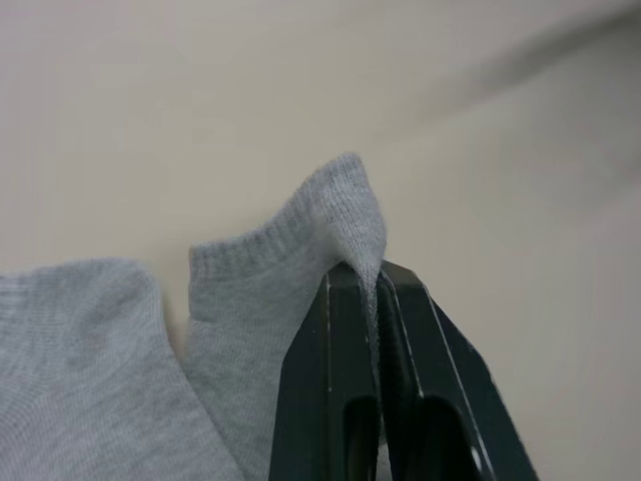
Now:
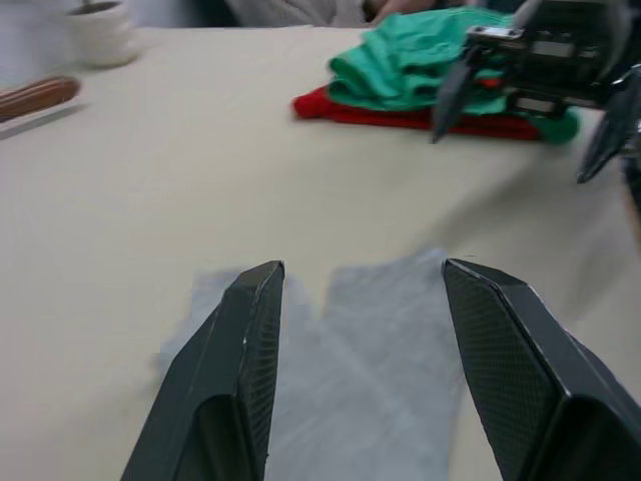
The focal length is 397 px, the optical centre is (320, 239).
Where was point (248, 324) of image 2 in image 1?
on the gripper
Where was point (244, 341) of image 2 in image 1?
on the gripper
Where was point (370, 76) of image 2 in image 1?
out of view
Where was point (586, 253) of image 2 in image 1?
out of view
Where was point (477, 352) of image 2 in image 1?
on the gripper
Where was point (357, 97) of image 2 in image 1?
out of view
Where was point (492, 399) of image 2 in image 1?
on the gripper
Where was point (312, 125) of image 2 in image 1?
out of view
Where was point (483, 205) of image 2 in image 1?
[605, 26]
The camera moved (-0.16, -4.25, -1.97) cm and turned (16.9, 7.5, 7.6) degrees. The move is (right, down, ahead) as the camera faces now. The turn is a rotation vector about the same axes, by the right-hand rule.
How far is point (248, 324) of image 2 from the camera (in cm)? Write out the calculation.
In image 1: it moves with the camera, so can't triangulate
Estimated depth ≈ 6.7 cm
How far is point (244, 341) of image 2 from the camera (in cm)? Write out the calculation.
In image 1: it moves with the camera, so can't triangulate
Estimated depth ≈ 6.4 cm
